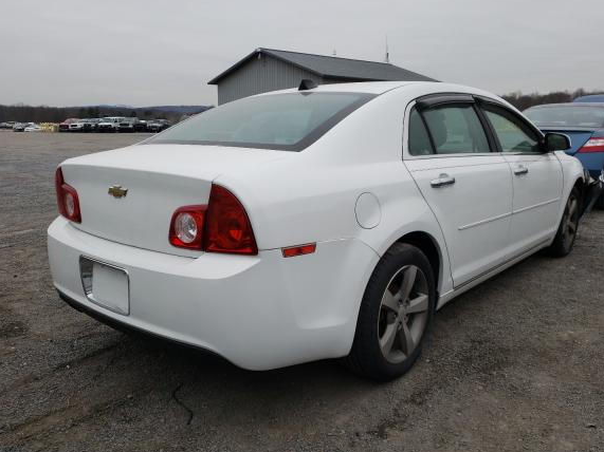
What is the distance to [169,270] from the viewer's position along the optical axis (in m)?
2.01

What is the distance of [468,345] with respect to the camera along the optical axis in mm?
2997

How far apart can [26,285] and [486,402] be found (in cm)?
333

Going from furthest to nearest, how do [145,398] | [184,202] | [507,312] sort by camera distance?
[507,312], [145,398], [184,202]

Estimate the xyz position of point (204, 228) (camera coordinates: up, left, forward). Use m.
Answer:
(-0.01, 0.37, 1.99)

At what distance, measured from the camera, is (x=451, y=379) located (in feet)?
8.56

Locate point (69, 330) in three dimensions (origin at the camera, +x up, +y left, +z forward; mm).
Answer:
(-636, 1421, 3182)

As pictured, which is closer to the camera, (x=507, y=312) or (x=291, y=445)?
(x=291, y=445)

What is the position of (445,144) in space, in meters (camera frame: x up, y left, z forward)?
(0.47, -0.82, 2.97)

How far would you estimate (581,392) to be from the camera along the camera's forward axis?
2.48 metres

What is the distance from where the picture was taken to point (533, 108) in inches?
312

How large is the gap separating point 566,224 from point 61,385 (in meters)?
4.14

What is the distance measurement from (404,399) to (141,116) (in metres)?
76.2

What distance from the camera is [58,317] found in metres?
3.37

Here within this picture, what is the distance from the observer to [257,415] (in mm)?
2306

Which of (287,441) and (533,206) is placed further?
(533,206)

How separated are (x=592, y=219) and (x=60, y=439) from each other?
256 inches

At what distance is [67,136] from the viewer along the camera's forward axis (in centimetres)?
3814

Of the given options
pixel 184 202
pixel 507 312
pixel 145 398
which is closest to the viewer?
pixel 184 202

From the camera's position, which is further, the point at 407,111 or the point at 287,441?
the point at 407,111

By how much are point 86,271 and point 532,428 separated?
2082 mm

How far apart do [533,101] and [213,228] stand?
3546cm

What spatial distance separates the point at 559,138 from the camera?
4.08 meters
